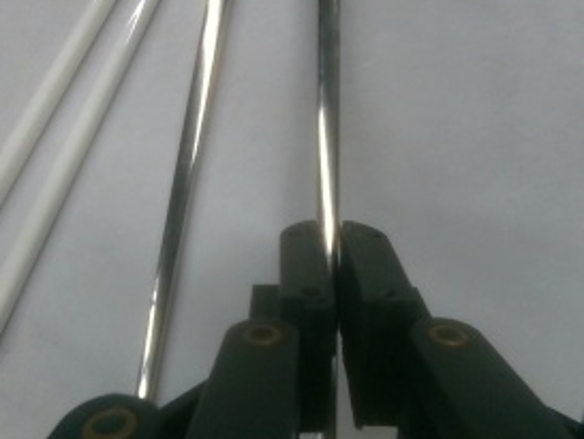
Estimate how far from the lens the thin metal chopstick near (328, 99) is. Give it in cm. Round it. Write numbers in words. thirteen centimetres
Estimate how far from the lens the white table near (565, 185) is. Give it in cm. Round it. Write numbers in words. thirteen centimetres
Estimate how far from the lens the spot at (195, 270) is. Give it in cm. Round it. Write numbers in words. thirteen centimetres
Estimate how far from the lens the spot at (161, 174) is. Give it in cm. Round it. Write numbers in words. thirteen centimetres
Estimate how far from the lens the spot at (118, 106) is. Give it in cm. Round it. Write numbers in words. thirteen centimetres
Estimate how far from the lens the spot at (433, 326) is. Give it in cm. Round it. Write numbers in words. seven centimetres
